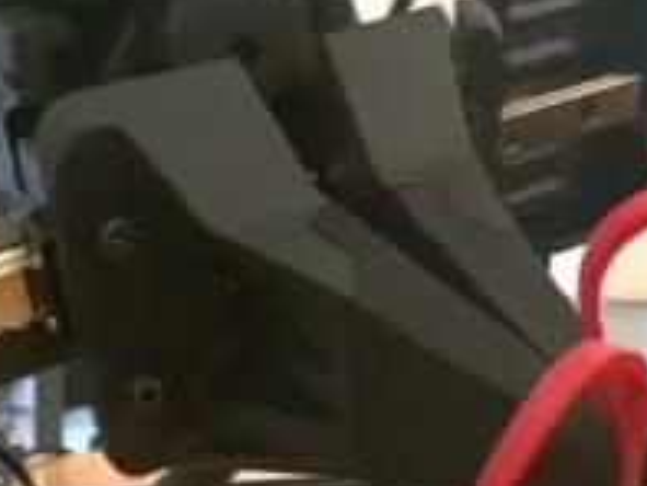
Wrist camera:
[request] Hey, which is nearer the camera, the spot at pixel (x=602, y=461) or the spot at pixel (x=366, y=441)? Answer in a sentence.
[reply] For the spot at pixel (x=602, y=461) versus the spot at pixel (x=366, y=441), closer to the camera is the spot at pixel (x=602, y=461).
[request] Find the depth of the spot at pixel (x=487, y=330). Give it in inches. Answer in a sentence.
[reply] The camera sees the spot at pixel (x=487, y=330) at a depth of 5.1 inches.
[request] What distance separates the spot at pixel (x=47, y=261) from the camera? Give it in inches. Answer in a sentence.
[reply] Judging by eye, the spot at pixel (x=47, y=261) is 6.1 inches from the camera.
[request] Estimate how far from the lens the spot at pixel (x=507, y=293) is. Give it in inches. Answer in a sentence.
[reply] The camera is separated from the spot at pixel (x=507, y=293) by 5.3 inches.
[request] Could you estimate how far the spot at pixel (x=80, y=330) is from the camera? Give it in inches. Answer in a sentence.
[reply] From where the picture was taken, the spot at pixel (x=80, y=330) is about 5.9 inches away.
